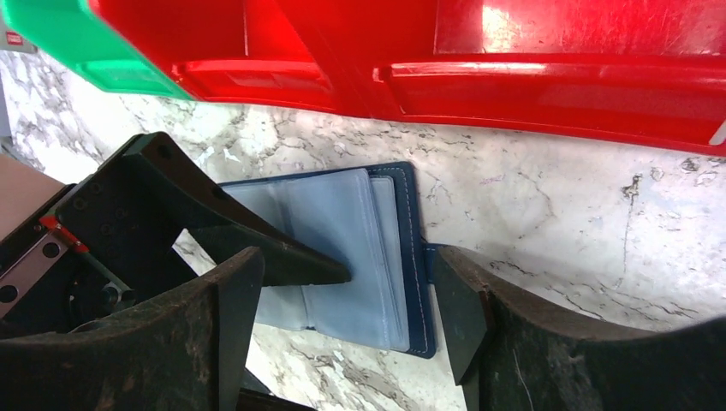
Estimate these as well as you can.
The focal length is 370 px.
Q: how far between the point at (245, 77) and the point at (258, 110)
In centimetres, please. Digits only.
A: 6.3
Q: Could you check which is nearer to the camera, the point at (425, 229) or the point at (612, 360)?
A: point at (612, 360)
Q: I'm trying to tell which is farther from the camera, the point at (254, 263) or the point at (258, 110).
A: point at (258, 110)
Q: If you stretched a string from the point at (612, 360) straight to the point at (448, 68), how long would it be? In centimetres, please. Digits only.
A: 9.2
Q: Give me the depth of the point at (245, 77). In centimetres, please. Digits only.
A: 16.9
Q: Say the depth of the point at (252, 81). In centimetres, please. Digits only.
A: 16.9
